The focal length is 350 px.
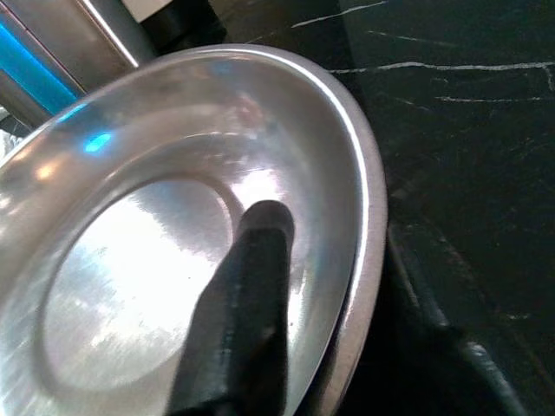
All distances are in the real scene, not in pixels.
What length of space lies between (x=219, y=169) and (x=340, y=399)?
0.376ft

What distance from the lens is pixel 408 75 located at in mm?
155

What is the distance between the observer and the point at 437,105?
13.7 cm

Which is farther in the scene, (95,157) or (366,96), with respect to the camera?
(95,157)

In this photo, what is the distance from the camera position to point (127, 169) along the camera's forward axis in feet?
0.63

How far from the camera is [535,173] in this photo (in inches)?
4.09

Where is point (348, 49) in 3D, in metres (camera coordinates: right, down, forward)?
(0.040, -0.083, 0.186)

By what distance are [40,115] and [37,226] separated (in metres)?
0.08

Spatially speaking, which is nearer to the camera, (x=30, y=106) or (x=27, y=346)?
(x=27, y=346)

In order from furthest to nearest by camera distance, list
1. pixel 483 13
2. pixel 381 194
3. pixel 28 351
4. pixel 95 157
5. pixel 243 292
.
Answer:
pixel 95 157 → pixel 483 13 → pixel 28 351 → pixel 381 194 → pixel 243 292

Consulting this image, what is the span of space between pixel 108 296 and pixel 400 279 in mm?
121

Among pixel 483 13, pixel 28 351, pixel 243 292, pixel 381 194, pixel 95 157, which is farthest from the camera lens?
pixel 95 157

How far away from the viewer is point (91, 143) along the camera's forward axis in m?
0.19

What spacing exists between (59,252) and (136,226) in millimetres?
48

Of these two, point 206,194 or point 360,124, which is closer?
point 360,124

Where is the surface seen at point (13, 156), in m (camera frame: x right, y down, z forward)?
(-0.139, -0.025, 0.183)

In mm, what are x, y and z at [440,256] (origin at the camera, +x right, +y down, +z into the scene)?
(32, 10, 67)

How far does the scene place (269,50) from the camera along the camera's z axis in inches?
5.31

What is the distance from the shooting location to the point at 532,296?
8.2cm

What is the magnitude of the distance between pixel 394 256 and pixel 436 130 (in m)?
0.08

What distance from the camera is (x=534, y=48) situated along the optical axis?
137 millimetres

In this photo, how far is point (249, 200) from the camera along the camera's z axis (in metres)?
0.14
